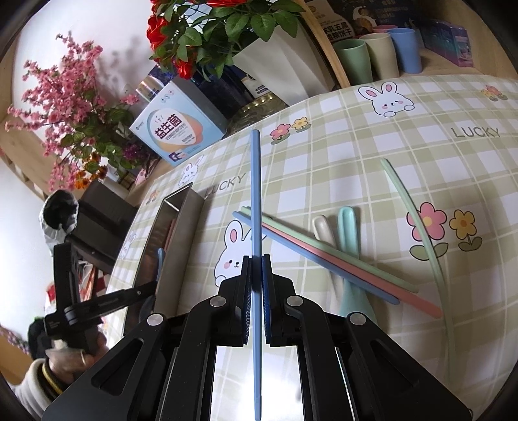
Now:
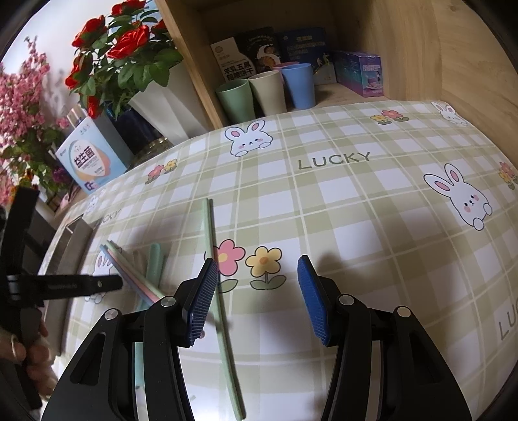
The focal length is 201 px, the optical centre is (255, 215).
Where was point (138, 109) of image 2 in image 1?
[245, 66]
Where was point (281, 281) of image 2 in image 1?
[479, 243]
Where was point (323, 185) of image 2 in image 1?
[480, 156]
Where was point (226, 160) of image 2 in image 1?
[376, 119]
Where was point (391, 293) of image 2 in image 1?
out of view
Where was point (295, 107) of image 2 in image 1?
[405, 71]
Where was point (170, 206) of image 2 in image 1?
[332, 166]
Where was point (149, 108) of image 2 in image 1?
[262, 64]
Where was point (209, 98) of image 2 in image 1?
[336, 55]
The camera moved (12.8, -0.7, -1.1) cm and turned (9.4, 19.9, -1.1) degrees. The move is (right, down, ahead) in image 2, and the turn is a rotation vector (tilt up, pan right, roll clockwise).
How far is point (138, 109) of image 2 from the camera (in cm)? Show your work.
In image 1: (245, 66)
Lens distortion: too large to triangulate
Depth by eye ≈ 32.5 cm
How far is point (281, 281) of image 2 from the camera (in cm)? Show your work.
In image 1: (479, 243)
Lens distortion: too large to triangulate
Depth by eye ≈ 14.6 cm
